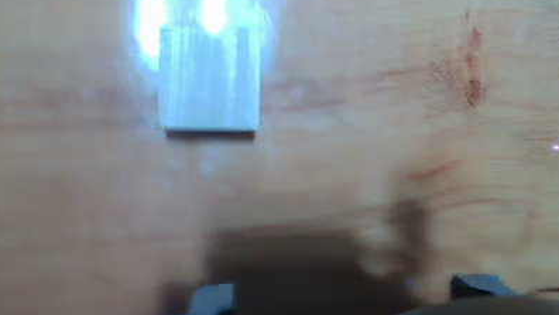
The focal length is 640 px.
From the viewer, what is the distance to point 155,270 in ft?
1.374

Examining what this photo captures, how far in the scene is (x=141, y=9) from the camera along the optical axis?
409mm

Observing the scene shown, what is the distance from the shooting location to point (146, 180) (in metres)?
0.415

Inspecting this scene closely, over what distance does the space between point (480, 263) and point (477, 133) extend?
8.6 centimetres

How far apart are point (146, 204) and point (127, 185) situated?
17 mm

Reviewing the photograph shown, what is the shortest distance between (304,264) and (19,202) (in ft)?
0.630

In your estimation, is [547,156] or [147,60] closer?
[147,60]

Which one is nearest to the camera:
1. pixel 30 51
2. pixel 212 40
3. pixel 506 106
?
pixel 212 40

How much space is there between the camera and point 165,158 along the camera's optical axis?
1.363 feet

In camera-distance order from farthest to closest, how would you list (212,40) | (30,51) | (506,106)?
(506,106) > (30,51) > (212,40)

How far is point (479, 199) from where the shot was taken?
0.437 metres

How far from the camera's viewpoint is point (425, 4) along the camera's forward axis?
16.76 inches

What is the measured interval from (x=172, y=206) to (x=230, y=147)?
55mm

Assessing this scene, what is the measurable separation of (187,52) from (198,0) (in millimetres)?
70

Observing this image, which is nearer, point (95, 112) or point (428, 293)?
point (95, 112)

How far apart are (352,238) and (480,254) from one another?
8.6 centimetres

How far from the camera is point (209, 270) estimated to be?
422 millimetres

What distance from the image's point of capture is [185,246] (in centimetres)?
42.0

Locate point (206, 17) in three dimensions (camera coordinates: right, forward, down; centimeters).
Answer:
(-4.7, 41.3, -9.1)

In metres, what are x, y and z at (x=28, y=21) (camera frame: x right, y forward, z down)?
(-0.162, 0.403, -0.088)

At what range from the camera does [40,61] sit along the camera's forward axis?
404mm

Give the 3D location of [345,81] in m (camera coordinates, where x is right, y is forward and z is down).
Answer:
(0.043, 0.424, -0.050)
